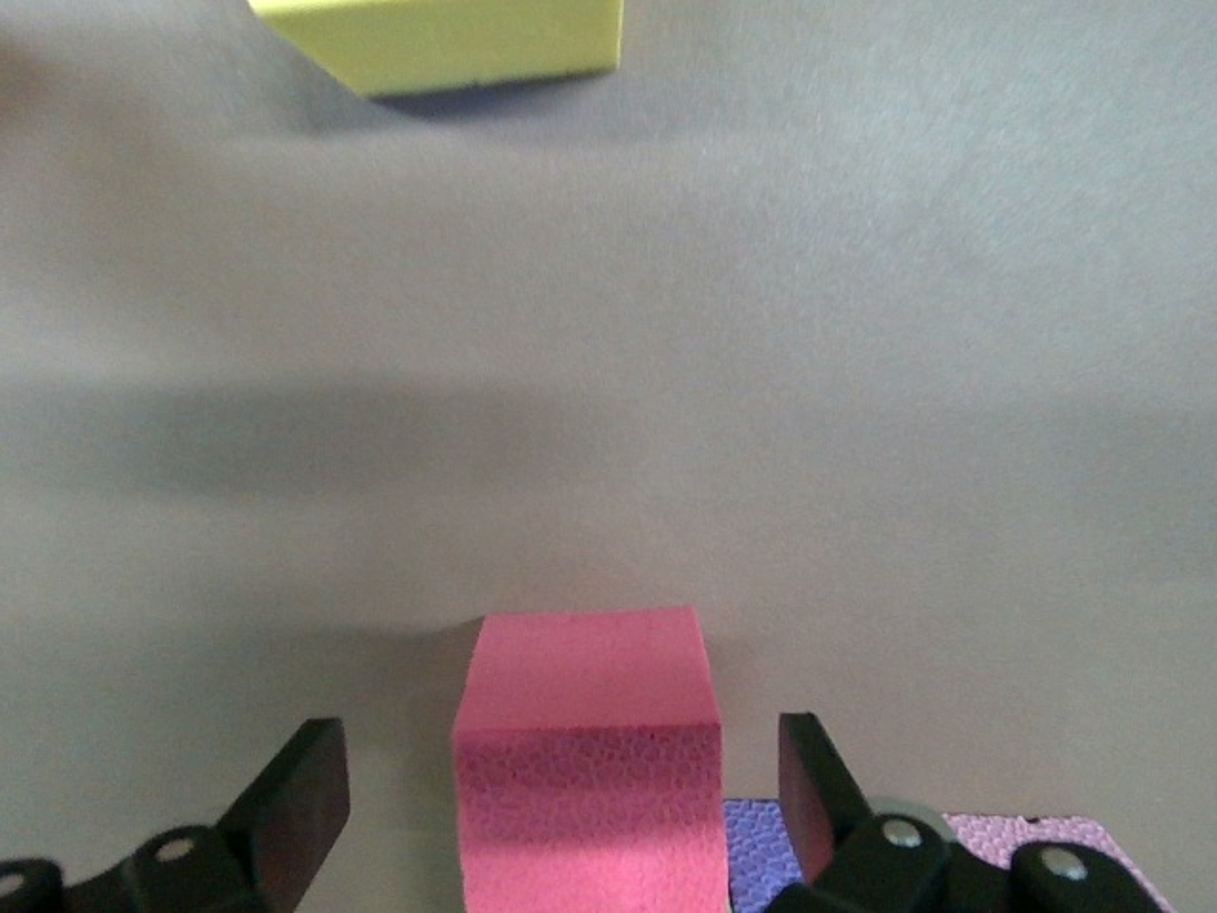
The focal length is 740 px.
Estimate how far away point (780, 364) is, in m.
0.195
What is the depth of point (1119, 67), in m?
0.179
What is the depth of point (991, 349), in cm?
19.4
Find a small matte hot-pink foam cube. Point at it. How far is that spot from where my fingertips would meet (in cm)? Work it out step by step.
Where the fingertips would meet: pixel (564, 727), depth ~ 16.4 cm
Small matte hot-pink foam cube: pixel (590, 727), depth ~ 15.6 cm
Ahead = object depth - fingertip depth = 15.6 - 16.4 = -0.8 cm
Right of the fingertips ~ 0.6 cm
Down from the fingertips ~ -0.3 cm
Distance = sqrt(ahead**2 + right**2 + down**2) = sqrt((-0.8)**2 + 0.6**2 + (-0.3)**2) = 1.0 cm
